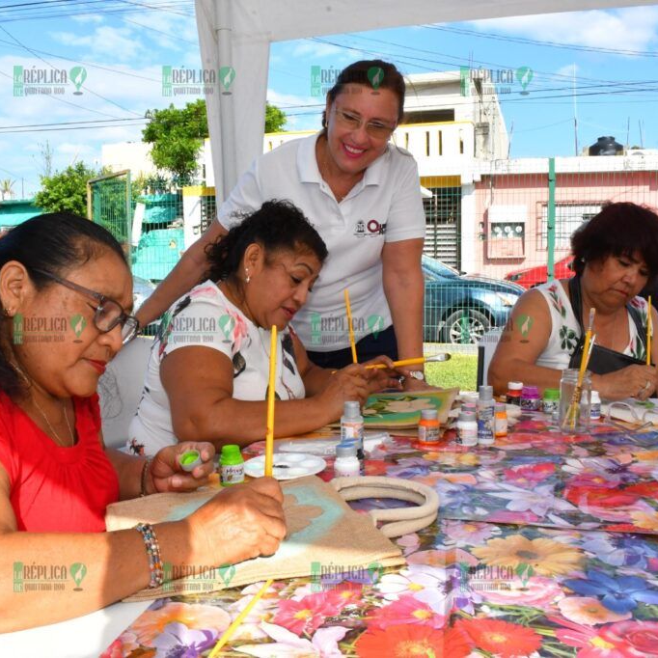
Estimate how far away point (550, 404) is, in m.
2.354
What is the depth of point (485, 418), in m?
1.980
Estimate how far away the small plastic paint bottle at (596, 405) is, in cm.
227.7
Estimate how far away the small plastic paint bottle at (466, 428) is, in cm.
194.6
